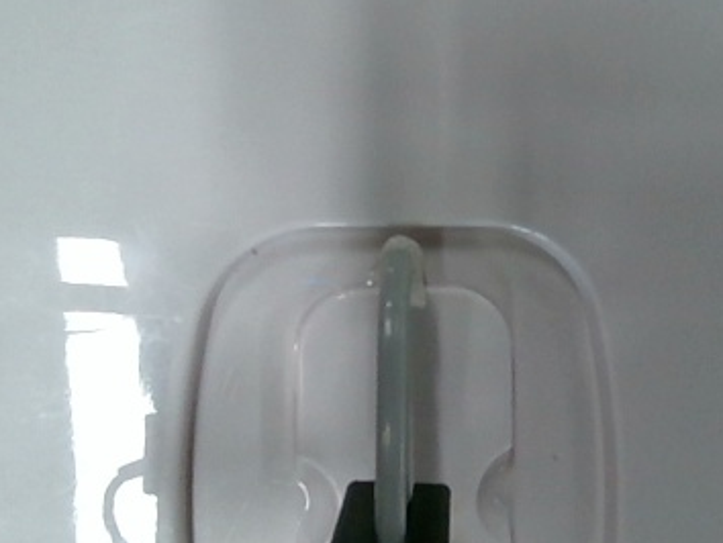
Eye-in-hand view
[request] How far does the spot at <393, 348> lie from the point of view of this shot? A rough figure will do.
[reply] About 0.17 m.
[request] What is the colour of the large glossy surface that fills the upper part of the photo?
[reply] Greyish white
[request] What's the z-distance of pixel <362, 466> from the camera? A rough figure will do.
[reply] About 0.17 m.
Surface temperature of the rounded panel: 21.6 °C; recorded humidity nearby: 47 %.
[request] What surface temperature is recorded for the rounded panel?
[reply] The recorded surface temperature of the rounded panel is 21.6 °C.
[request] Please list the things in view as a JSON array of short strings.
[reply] ["glossy pale surface", "rounded recessed panel", "grey-green curved bar", "black object at the bottom edge", "bright reflection"]
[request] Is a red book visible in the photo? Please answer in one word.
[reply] No
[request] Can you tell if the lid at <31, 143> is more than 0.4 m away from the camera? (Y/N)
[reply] N.
